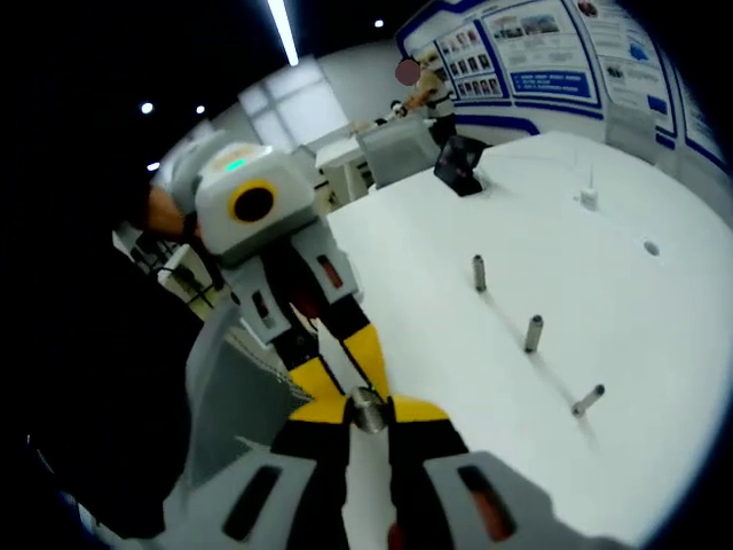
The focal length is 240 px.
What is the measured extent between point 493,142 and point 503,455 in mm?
3666

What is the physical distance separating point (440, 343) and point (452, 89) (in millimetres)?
3909

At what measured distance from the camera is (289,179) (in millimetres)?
115

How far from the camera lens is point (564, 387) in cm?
17.2

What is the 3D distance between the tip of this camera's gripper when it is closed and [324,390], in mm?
30

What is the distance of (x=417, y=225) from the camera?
504 mm

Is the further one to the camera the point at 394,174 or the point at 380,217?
the point at 394,174

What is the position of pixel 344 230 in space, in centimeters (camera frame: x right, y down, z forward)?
(-6.9, -14.1, 62.6)

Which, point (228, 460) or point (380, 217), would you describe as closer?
point (228, 460)

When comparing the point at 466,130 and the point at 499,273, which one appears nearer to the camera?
the point at 499,273

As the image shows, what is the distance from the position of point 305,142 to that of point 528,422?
4.640 m

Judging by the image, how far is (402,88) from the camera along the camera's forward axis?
10.971 ft

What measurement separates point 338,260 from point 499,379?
209 millimetres

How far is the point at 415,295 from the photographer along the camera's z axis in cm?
36.0

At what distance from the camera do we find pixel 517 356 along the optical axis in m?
0.225

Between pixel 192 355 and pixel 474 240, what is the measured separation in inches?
18.33

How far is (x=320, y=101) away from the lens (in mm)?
3298

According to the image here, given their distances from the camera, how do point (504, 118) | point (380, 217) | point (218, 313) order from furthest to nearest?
point (504, 118) > point (380, 217) > point (218, 313)

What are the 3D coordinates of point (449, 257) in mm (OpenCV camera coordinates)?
(134, -45, 390)

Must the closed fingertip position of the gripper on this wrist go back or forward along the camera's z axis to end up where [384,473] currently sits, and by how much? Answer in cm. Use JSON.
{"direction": "forward", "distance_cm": 6.4}

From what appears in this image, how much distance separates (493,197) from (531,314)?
1.074ft

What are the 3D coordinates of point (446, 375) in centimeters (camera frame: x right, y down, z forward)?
(8.6, 10.3, 25.0)

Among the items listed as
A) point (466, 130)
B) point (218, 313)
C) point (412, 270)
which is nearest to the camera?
point (218, 313)

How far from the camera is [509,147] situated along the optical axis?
0.671 metres

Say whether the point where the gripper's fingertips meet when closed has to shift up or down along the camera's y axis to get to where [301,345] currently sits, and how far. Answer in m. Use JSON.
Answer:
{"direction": "up", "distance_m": 0.026}

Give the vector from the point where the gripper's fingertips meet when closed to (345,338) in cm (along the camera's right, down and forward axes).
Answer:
(-1.8, -3.1, 0.8)

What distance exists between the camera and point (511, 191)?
18.11 inches
